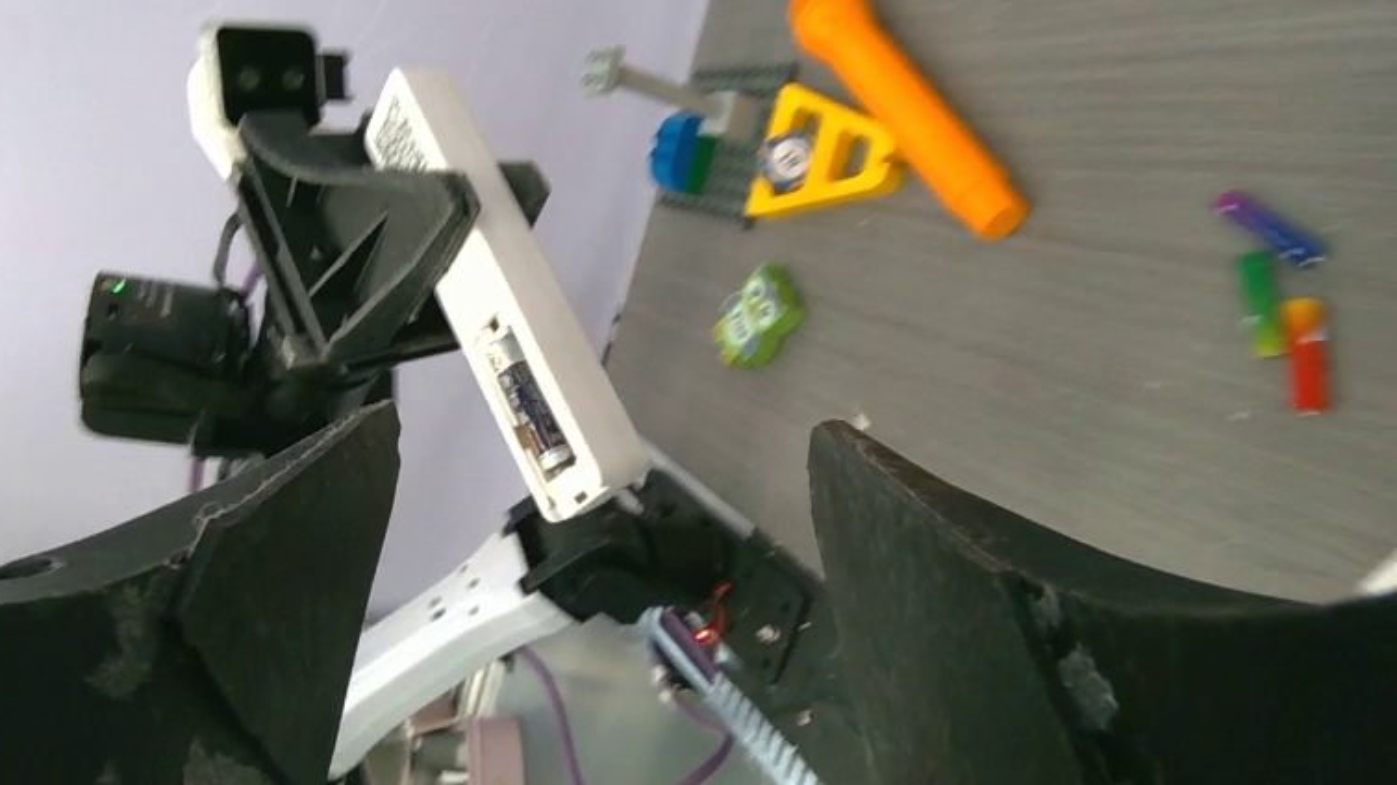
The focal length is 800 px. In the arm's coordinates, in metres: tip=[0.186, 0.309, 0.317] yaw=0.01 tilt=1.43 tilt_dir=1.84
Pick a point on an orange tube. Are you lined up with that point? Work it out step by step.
Orange tube: at (843, 39)
Spot straight below the gripper: (1331, 550)
Offset right in the image ≈ -0.138 m
Offset up in the image ≈ 0.320 m
Image right, in the arm's axes = (cos(yaw), sin(yaw)) = (cos(0.01), sin(0.01)) = (1.000, 0.010)
Image up, in the arm's axes = (-sin(yaw), cos(yaw)) = (-0.010, 1.000)
Move = offset right × image right + offset up × image up = -0.138 × (1.000, 0.010) + 0.320 × (-0.010, 1.000) = (-0.141, 0.319) m
Goal = tip + move = (0.186, 0.309) + (-0.141, 0.319) = (0.045, 0.628) m
Distance to move = √((-0.141)² + 0.319²) = 0.349 m
Lined up (within 0.02 m)? 0.349 ≥ 0.02, so no
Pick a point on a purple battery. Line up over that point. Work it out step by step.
Purple battery: at (1296, 247)
Spot straight below the gripper: (1331, 550)
Offset right in the image ≈ 0.025 m (measured parallel to the ground, though from here the point appears left of the landing spot)
Offset up in the image ≈ 0.109 m
Image right, in the arm's axes = (cos(yaw), sin(yaw)) = (cos(0.01), sin(0.01)) = (1.000, 0.010)
Image up, in the arm's axes = (-sin(yaw), cos(yaw)) = (-0.010, 1.000)
Move = offset right × image right + offset up × image up = 0.025 × (1.000, 0.010) + 0.109 × (-0.010, 1.000) = (0.024, 0.109) m
Goal = tip + move = (0.186, 0.309) + (0.024, 0.109) = (0.210, 0.418) m
Distance to move = √(0.024² + 0.109²) = 0.112 m
Already lined up (within 0.02 m)? 0.112 ≥ 0.02, so no
